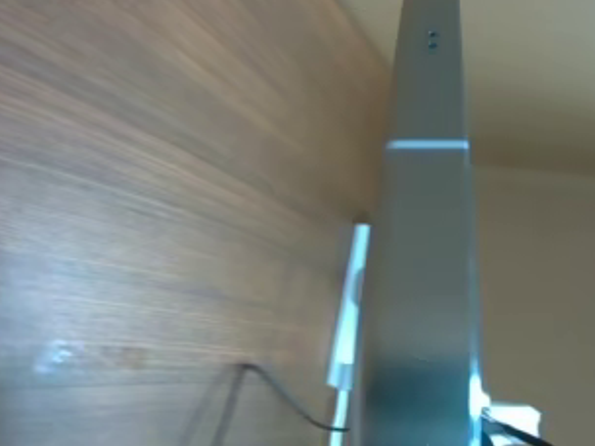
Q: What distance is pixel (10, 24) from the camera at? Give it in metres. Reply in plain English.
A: It's 0.356 m away.
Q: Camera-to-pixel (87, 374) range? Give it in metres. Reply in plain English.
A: Pixel (87, 374) sits about 0.425 m away.
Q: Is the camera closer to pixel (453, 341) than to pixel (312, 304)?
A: yes
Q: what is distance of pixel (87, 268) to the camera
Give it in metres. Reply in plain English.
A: 0.417 m, roughly.
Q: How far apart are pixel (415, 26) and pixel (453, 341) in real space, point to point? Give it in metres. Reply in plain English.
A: Best guess: 0.061 m.
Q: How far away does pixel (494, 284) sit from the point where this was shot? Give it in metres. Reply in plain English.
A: Roughly 1.098 m.
